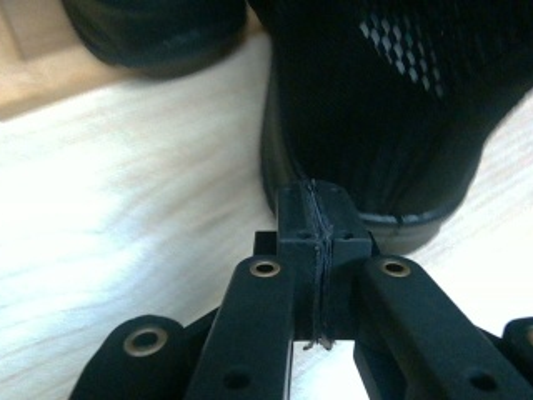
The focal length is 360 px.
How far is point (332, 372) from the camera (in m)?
0.142
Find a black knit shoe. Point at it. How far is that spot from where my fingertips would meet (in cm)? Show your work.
Where the fingertips would meet: pixel (305, 224), depth ≈ 11.4 cm
Black knit shoe: pixel (160, 37), depth ≈ 15.5 cm
Ahead = object depth - fingertip depth = 15.5 - 11.4 = 4.1 cm
Right of the fingertips ≈ -5.9 cm
Down from the fingertips ≈ -7.8 cm
Straight-line distance = sqrt(ahead^2 + right^2 + down^2) = sqrt(4.1^2 + (-5.9)^2 + (-7.8)^2) = 10.6 cm
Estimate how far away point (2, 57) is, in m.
0.172
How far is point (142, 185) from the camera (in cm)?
16.5
